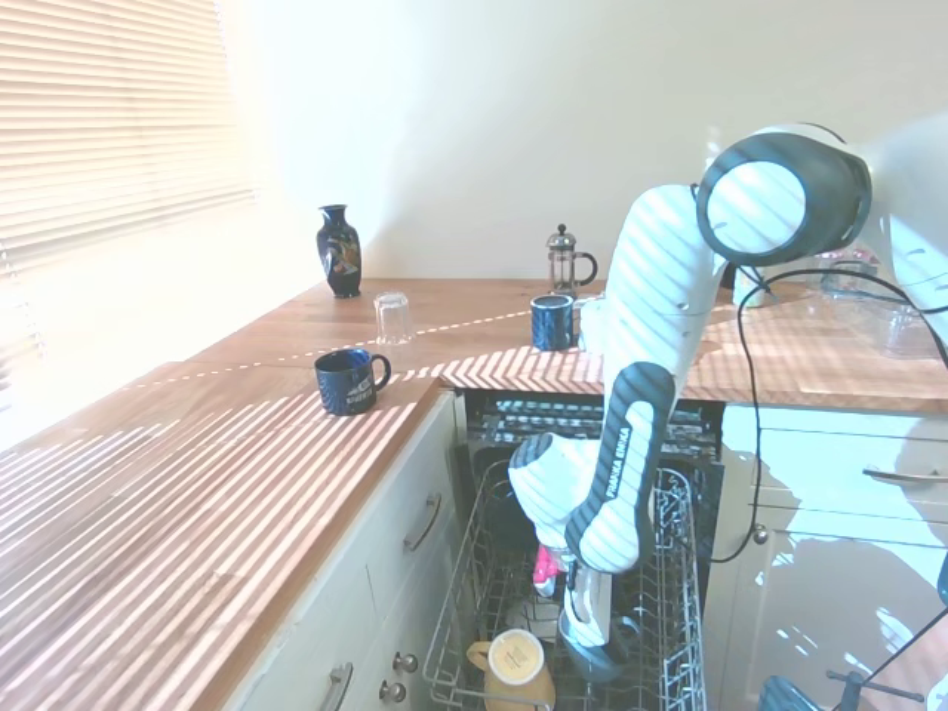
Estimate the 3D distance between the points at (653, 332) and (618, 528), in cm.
21.4
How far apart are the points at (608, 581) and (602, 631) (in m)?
0.091
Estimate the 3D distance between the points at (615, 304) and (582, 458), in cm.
21.4
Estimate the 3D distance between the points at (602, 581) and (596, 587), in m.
0.024
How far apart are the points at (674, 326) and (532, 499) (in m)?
0.290
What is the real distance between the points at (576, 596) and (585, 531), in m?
0.147
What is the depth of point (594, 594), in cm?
77.2
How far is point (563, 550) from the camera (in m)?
0.767
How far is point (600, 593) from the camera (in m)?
0.787
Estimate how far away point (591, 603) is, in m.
0.744
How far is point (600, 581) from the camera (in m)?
0.801
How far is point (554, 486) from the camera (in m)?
0.738
